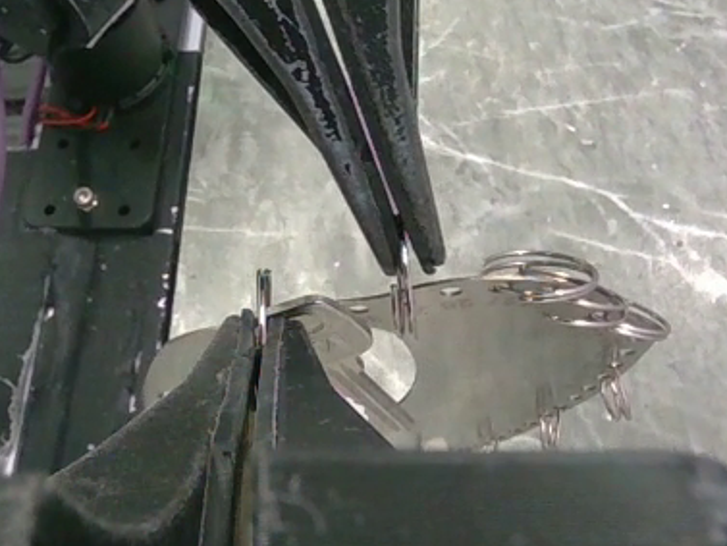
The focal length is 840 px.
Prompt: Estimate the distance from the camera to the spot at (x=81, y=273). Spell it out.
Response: forty-two centimetres

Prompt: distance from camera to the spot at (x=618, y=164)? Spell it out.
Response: forty-four centimetres

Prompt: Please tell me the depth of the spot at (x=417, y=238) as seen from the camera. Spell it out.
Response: fifteen centimetres

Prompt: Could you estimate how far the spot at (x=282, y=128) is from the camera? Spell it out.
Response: forty-five centimetres

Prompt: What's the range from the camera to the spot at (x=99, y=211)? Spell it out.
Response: forty-two centimetres

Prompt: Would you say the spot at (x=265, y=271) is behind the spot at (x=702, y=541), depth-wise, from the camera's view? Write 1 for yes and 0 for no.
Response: 1

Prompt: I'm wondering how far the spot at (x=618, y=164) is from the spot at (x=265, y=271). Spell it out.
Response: nineteen centimetres

